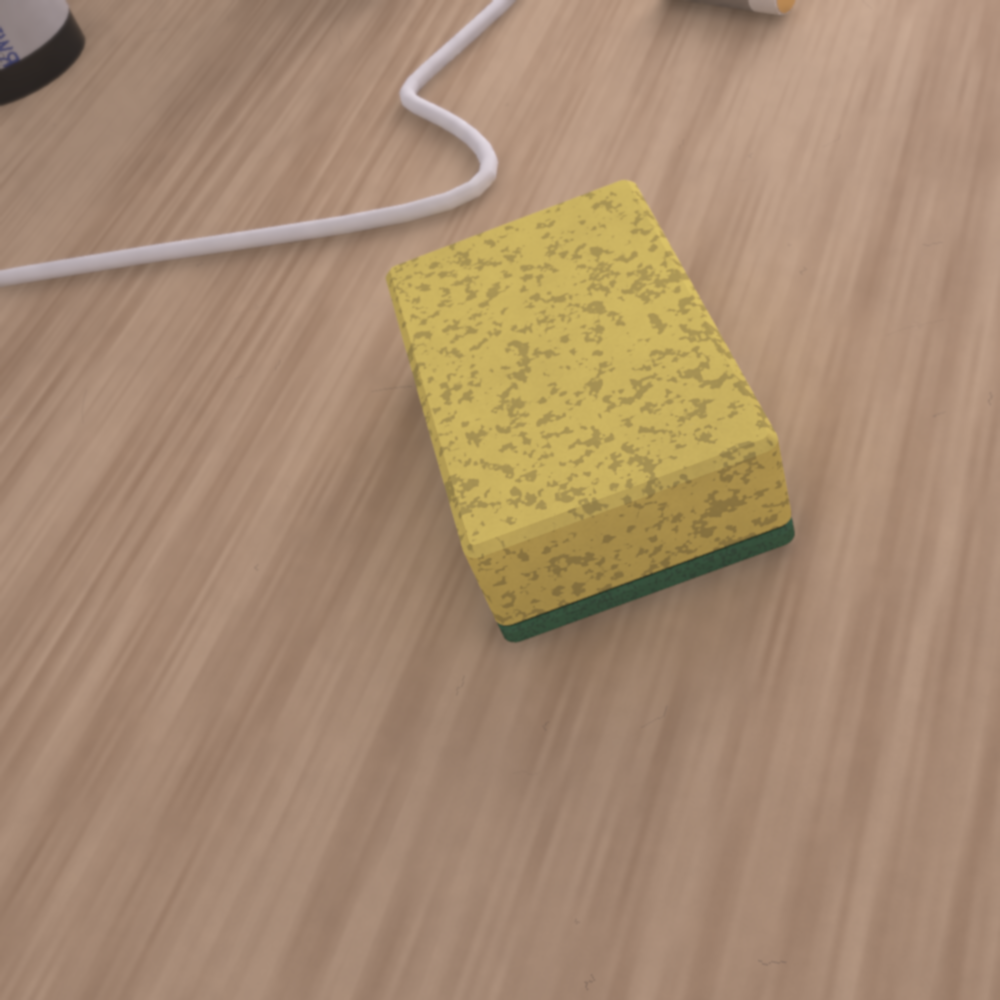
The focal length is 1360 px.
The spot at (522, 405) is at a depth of 310 millimetres.
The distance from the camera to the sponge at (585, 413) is 302 millimetres.
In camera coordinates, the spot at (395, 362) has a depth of 387 millimetres.
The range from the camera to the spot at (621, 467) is 289 millimetres.
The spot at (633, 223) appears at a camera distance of 343 millimetres.
